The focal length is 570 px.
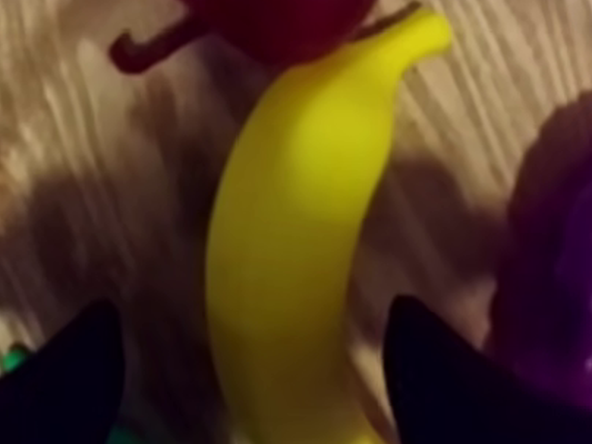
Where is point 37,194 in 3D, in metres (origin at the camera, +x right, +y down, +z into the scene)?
(-0.065, -0.007, 0.133)

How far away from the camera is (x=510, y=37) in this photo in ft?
0.46

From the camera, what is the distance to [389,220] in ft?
0.50

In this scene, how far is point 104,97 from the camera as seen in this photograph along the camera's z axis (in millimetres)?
129

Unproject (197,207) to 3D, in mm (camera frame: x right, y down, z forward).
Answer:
(-25, -4, 142)

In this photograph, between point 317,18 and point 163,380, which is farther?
point 163,380

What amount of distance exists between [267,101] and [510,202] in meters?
0.08

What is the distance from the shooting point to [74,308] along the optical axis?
143mm

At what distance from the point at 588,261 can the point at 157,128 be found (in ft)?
0.36

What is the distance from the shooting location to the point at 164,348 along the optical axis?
0.15 metres

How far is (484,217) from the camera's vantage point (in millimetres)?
155

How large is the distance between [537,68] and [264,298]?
9.8 cm

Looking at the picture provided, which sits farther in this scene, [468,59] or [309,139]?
[468,59]

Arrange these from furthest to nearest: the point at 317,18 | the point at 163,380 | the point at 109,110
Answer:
the point at 163,380
the point at 109,110
the point at 317,18

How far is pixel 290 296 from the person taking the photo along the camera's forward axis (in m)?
0.12

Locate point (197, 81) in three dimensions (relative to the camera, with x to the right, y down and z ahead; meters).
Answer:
(-0.024, -0.034, 0.132)

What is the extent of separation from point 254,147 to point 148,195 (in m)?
0.04

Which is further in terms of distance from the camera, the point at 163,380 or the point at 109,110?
the point at 163,380

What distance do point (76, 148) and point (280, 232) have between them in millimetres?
58

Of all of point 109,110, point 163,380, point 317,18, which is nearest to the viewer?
point 317,18

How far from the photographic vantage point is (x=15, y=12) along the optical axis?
0.384ft

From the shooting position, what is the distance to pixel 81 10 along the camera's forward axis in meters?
0.12
